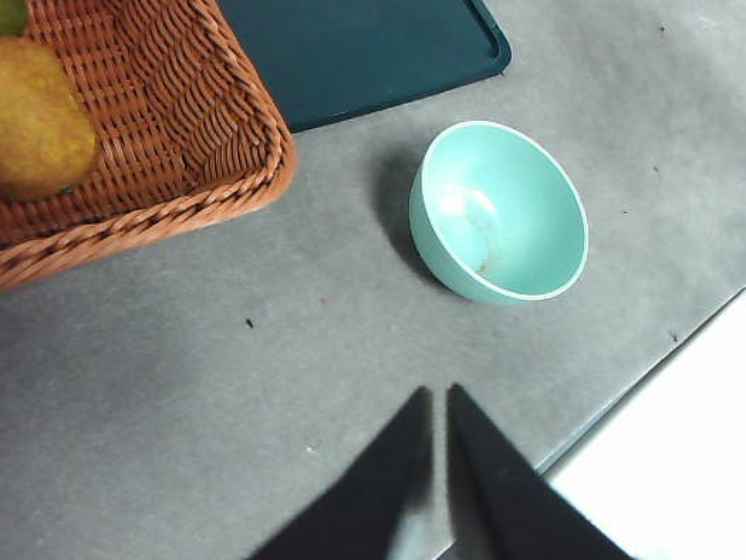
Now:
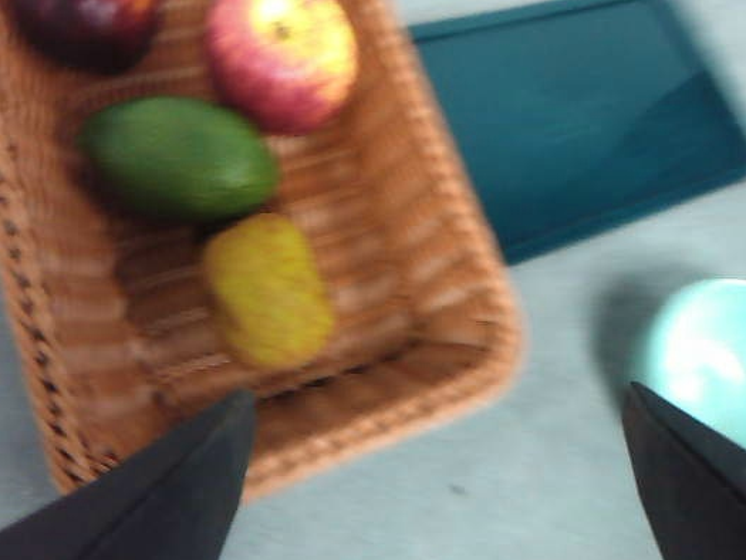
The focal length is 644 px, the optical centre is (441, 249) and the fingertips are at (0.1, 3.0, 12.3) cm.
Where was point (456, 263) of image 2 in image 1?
[223, 97]
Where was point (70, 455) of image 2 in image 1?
out of view
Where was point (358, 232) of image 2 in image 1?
[122, 90]
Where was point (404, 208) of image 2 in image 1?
[166, 58]
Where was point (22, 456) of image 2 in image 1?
out of view
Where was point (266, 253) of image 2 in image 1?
[15, 66]
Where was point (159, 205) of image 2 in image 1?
out of view
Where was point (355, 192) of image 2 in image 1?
[117, 55]
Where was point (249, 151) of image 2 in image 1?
out of view
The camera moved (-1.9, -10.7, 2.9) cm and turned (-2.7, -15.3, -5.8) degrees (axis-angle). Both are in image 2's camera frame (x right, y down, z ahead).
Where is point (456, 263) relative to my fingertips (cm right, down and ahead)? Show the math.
Match in image 1: (223, 97)
Lens distortion: small
With the camera's turn undone = (223, 97) rotated by (2.7, 15.3, 5.8) degrees = (418, 61)
Shift in y = 61 − 263 = -202 px
Pixels from centre = 61 − 249 = -188 px
Depth = (focal length × move down − pixels from centre × move ahead) ÷ shift = (644 × (-10.7) − (-188) × 2.9) ÷ (-202) = (-6890.8 − (-545.2)) ÷ (-202) = -6345.6 ÷ (-202) = 31.4 cm
Right of the camera = (x − centre x) × depth ÷ focal length = (456 − 441) × 31.4 ÷ 644 = 0.7 cm
Down from the camera = (y − centre y) × depth ÷ focal length = (263 − 249) × 31.4 ÷ 644 = 0.7 cm
From the fingertips = (right, down, depth) − fingertips = (0.7, 0.7, 31.4) − (0.1, 3.0, 12.3) = (0.6, -2.3, 19.1) cm
Would the fingertips close on that exact spot? no
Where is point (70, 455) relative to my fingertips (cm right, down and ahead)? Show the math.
Match in image 1: out of view, so can't triangulate
Depth ≈ 23.3 cm
Right of the camera = (x − centre x) × depth ÷ focal length = (70 − 441) × 23.3 ÷ 644 = -13.4 cm
Down from the camera = (y − centre y) × depth ÷ focal length = (455 − 249) × 23.3 ÷ 644 = 7.5 cm
From the fingertips = (right, down, depth) − fingertips = (-13.4, 7.5, 23.3) − (0.1, 3.0, 12.3) = (-13.5, 4.5, 11.0) cm
Would the fingertips close on that exact spot? no
